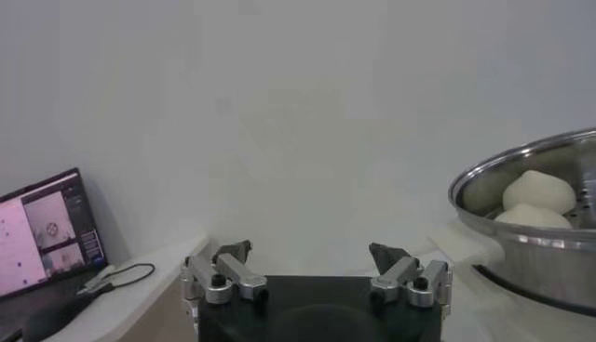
### In this image, which is closer: the monitor at x=47, y=232 or the spot at x=475, y=96?
spot at x=475, y=96

### Which is the more faraway one, the spot at x=208, y=173 or the spot at x=548, y=255?
spot at x=208, y=173

### Let me know the depth of the spot at x=378, y=98. (Unit: inches)
25.3

### Estimate depth: the spot at x=288, y=156. (Unit: inches)
26.8

### i need the depth for the spot at x=344, y=113
(Unit: inches)
25.8

